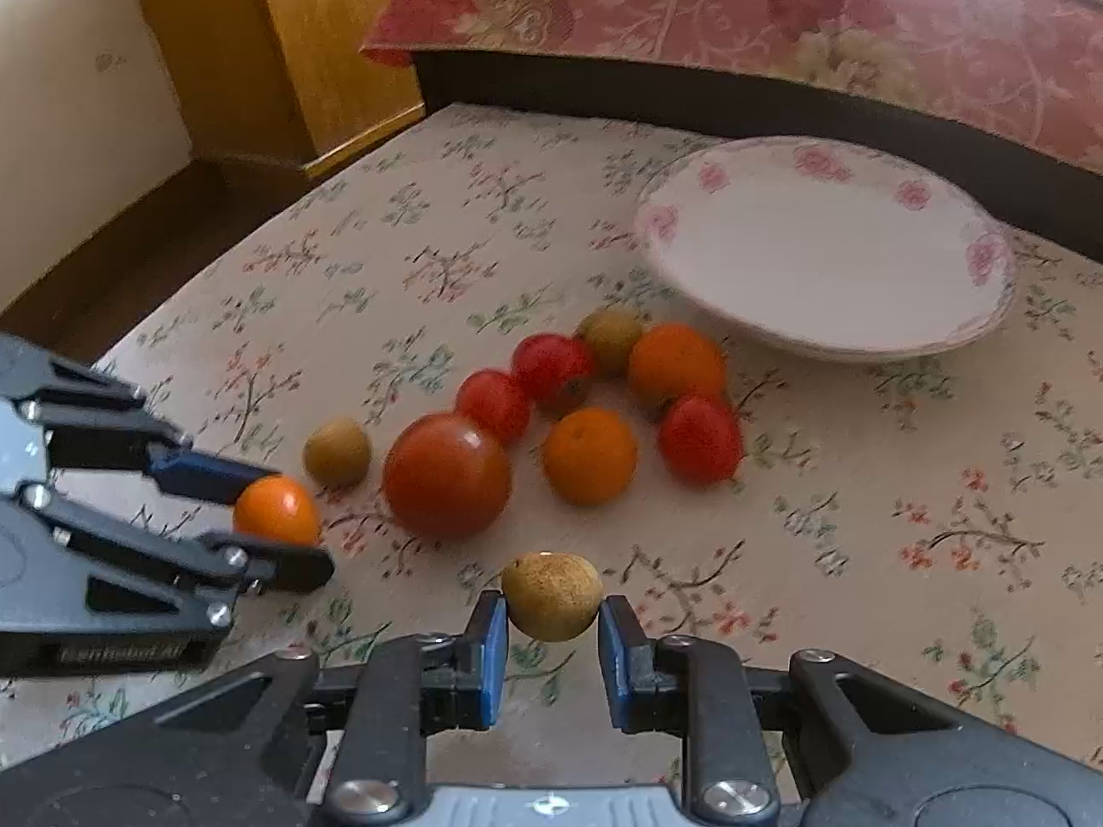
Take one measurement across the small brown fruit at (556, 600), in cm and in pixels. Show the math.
Real span ≈ 2.2 cm
Edge pixels: (540, 552), (570, 640)
Span in the image = √((570 - 540)² + (640 - 552)²) = 93 px
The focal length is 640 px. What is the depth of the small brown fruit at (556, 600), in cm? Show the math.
Depth = focal length · real span / span in the image = 640 · 2.2 / 93 = 15.1 cm
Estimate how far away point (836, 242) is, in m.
0.280
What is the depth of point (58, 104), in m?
0.722
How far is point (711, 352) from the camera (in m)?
0.223
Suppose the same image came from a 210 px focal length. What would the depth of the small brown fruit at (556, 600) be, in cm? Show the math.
Depth = focal length · real span / span in the image = 210 · 2.2 / 93 = 5.0 cm
